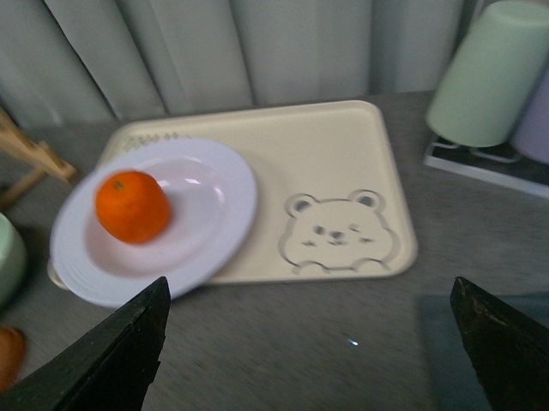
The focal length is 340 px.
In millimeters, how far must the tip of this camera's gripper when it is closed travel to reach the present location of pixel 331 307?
221

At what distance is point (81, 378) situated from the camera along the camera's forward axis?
0.06 meters

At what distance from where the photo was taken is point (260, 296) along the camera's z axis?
1.062 ft

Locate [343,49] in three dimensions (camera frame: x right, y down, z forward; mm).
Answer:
(91, -214, 452)

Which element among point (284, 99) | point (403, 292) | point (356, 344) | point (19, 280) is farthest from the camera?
point (284, 99)

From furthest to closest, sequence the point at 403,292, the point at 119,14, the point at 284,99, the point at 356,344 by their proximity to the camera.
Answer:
the point at 284,99, the point at 119,14, the point at 403,292, the point at 356,344

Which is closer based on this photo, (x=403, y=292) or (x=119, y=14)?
(x=403, y=292)

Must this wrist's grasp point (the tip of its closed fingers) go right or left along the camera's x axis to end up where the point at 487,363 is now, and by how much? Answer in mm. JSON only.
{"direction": "right", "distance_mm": 46}

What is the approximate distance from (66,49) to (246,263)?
1.298 feet

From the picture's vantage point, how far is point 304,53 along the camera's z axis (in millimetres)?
455

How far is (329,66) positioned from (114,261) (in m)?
0.37

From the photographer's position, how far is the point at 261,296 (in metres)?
0.32

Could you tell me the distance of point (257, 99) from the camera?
0.53 m

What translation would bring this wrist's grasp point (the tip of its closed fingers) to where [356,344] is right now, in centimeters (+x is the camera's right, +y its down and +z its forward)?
(6.0, 9.0, 18.4)

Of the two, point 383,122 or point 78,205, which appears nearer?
point 78,205

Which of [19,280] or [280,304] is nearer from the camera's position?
[280,304]

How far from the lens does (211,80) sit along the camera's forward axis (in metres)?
0.49

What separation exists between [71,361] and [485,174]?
16.05 inches

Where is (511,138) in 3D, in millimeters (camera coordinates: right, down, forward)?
(230, -70, 329)

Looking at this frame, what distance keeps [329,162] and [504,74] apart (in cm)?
19.3

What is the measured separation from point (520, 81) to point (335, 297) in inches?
9.53

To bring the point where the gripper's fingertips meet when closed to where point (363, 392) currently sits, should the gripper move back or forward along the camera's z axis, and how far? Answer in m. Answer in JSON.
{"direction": "forward", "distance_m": 0.161}

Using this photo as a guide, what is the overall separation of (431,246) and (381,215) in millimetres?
57

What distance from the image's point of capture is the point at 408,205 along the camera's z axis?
36.4 centimetres

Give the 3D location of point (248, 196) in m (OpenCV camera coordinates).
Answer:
(-0.028, -0.014, 0.365)

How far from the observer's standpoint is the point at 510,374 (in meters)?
0.08

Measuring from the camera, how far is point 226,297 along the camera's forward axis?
1.076ft
